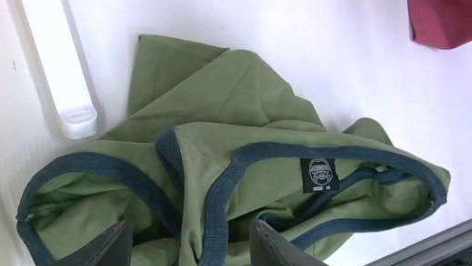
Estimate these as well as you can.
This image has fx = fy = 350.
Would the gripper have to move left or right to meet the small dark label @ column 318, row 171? right
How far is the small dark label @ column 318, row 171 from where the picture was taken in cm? 32.5
